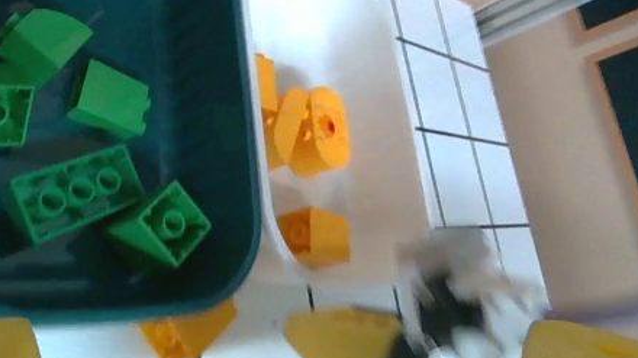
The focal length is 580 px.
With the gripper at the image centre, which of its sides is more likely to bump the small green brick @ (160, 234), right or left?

Left.

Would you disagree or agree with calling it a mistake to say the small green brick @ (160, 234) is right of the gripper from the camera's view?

Agree.

